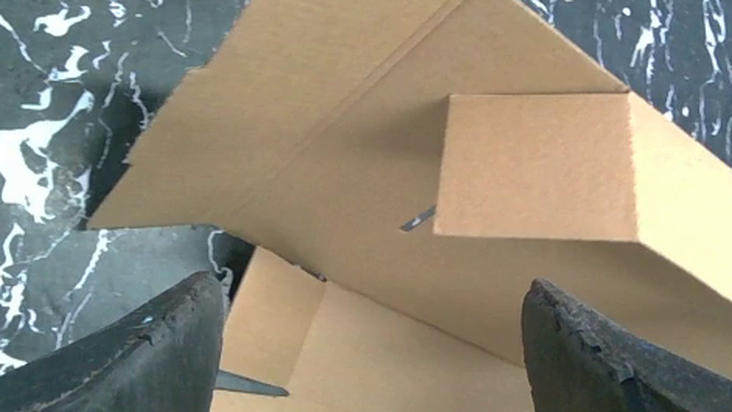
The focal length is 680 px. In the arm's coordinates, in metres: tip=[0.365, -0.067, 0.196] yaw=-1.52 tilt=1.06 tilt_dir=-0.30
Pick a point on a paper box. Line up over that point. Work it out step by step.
Paper box: pixel (393, 100)
Where the gripper would land: (162, 268)
Gap right in the picture ≈ 0.037 m
Gap up in the picture ≈ 0.055 m
Picture right, in the arm's axes = (cos(yaw), sin(yaw)) = (cos(-1.52), sin(-1.52)) = (0.051, -0.999)
Picture up, in the arm's axes = (-sin(yaw), cos(yaw)) = (0.999, 0.051)
Move = gap right · picture right + gap up · picture up = 0.037 · (0.051, -0.999) + 0.055 · (0.999, 0.051) = (0.057, -0.034) m
Target = tip + move = (0.365, -0.067) + (0.057, -0.034) = (0.422, -0.101) m
Length of the move = √(0.057² + (-0.034)²) = 0.066 m
Lined up to begin with (within 0.02 m)? 0.066 ≥ 0.02, so no
